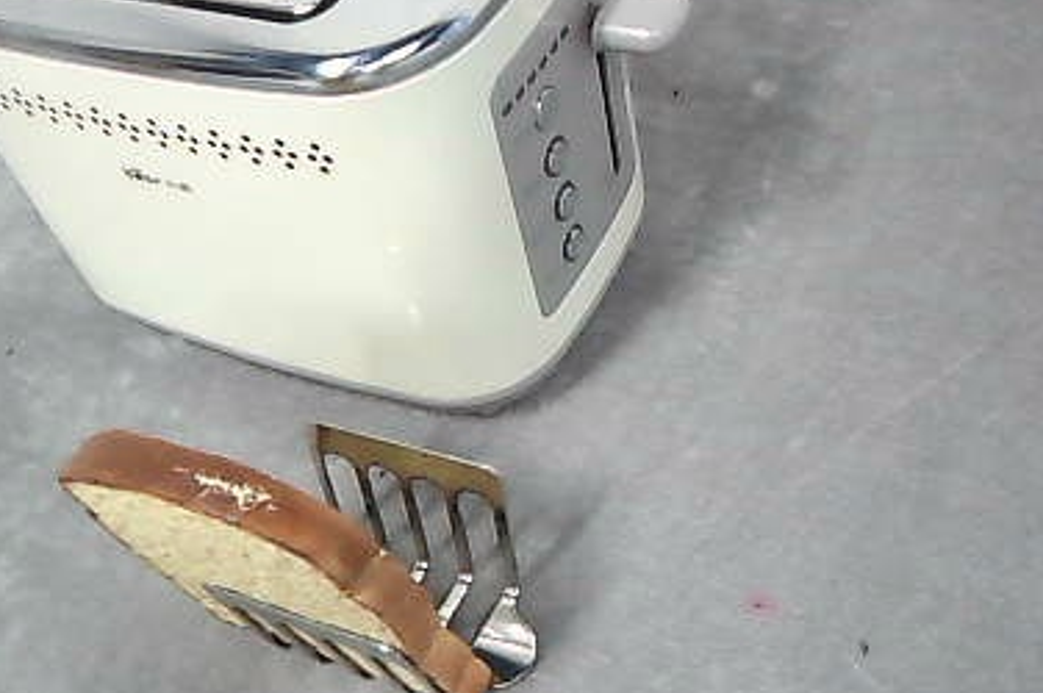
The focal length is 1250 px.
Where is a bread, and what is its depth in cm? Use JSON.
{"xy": [201, 514], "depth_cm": 33.4}
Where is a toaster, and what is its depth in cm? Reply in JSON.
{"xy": [300, 90], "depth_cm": 37.0}
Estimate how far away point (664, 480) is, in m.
0.468
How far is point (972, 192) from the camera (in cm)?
50.4
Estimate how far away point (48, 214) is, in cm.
51.9
